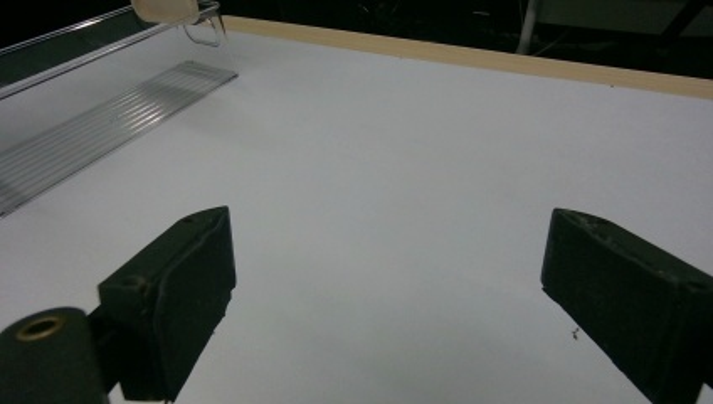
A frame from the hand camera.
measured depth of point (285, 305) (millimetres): 194
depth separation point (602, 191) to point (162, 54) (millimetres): 234
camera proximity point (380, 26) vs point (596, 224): point (596, 224)
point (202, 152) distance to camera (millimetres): 302
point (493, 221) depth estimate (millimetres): 221
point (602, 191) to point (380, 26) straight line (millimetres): 1787
